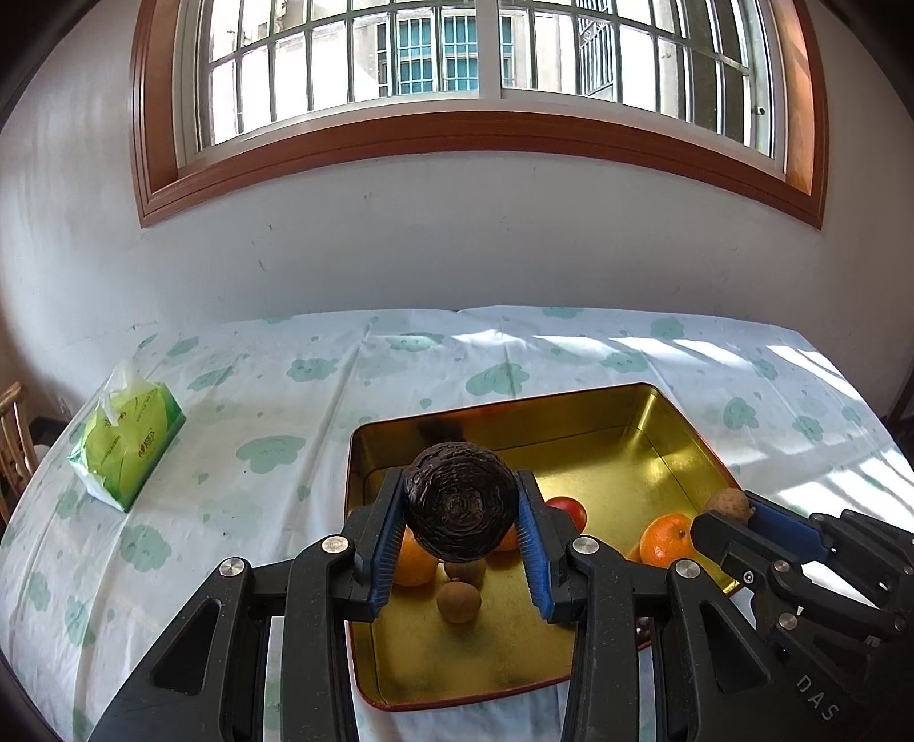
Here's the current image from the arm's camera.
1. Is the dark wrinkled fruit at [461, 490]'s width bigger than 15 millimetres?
yep
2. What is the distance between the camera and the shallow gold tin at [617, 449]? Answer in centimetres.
~26.6 centimetres
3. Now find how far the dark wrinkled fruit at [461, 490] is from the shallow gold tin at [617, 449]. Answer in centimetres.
~20.9 centimetres
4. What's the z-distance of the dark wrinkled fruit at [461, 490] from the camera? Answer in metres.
~0.102 metres
